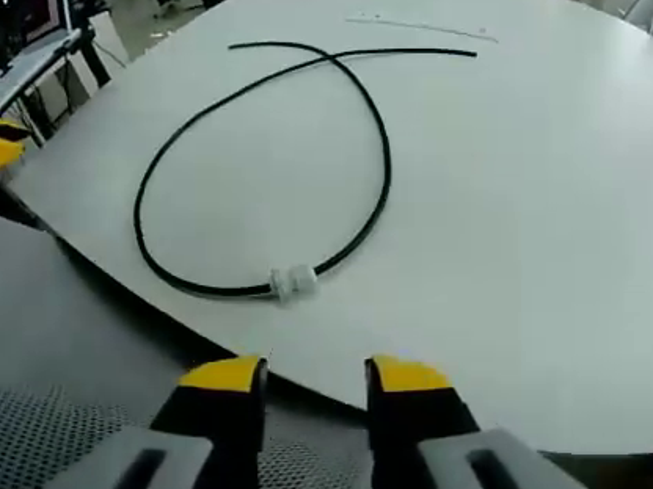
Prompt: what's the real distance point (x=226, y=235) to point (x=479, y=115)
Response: 0.293 m

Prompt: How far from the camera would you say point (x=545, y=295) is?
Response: 0.205 m

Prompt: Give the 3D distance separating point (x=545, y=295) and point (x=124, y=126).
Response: 0.558 m

